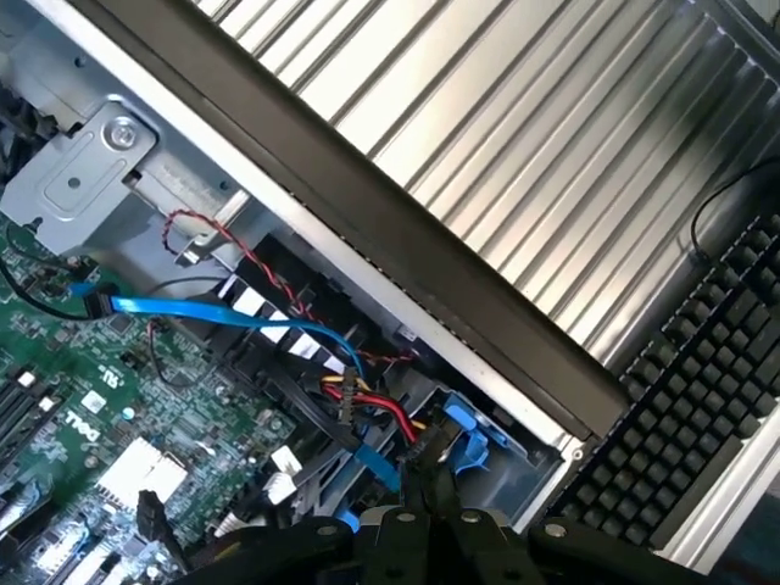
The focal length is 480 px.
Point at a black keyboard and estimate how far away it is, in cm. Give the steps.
Pixel: (702, 384)
Edges: (645, 348), (752, 435)
Apparent size = sqrt((752 - 645)^2 + (435 - 348)^2) = 138 px
Actual size: about 11.9 cm
Distance from the camera = focal length * actual size / apparent size = 480 * 11.9 / 138 = 41.4 cm
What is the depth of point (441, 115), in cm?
39.7
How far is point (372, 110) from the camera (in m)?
0.390
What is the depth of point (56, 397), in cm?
32.1
